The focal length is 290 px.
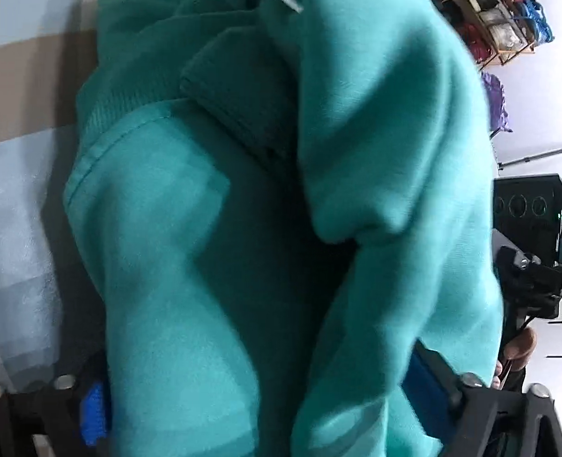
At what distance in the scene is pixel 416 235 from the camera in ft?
0.231

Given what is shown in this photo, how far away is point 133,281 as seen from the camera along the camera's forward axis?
7.6 centimetres

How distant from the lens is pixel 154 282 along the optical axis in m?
0.076

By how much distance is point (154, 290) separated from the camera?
0.075m

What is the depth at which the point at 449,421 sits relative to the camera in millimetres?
57
